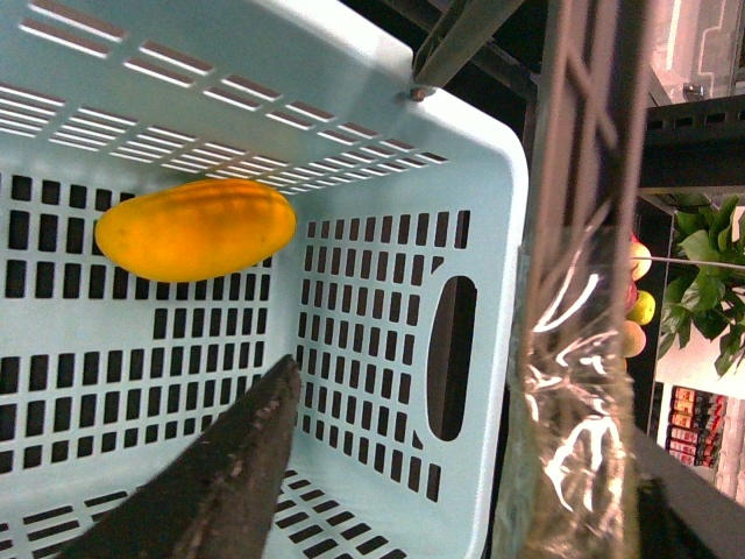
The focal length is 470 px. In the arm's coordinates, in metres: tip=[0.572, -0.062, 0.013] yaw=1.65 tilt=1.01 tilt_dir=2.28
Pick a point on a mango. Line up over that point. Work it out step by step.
Mango: at (196, 230)
Going straight down, the gripper lands at: (19, 308)
Error right in the image ~ 0.067 m
Error up in the image ~ 0.048 m
Image right, in the arm's axes = (cos(yaw), sin(yaw)) = (cos(1.65), sin(1.65)) = (-0.079, 0.997)
Image up, in the arm's axes = (-sin(yaw), cos(yaw)) = (-0.997, -0.079)
Move = error right * image right + error up * image up = 0.067 * (-0.079, 0.997) + 0.048 * (-0.997, -0.079) = (-0.053, 0.063) m
Goal = tip + move = (0.572, -0.062) + (-0.053, 0.063) = (0.519, 0.001) m
Length of the move = sqrt((-0.053)**2 + 0.063**2) = 0.082 m
Already lined up (within 0.02 m)? 0.082 >= 0.02, so no
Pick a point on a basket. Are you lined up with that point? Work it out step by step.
Basket: at (384, 303)
Going straight down, the gripper lands at: (19, 308)
Error right in the image ~ 0.183 m
Error up in the image ~ 0.006 m
Image right, in the arm's axes = (cos(yaw), sin(yaw)) = (cos(1.65), sin(1.65)) = (-0.079, 0.997)
Image up, in the arm's axes = (-sin(yaw), cos(yaw)) = (-0.997, -0.079)
Move = error right * image right + error up * image up = 0.183 * (-0.079, 0.997) + 0.006 * (-0.997, -0.079) = (-0.020, 0.182) m
Goal = tip + move = (0.572, -0.062) + (-0.020, 0.182) = (0.552, 0.120) m
Length of the move = sqrt((-0.020)**2 + 0.182**2) = 0.183 m
Lined up (within 0.02 m)? 0.183 >= 0.02, so no
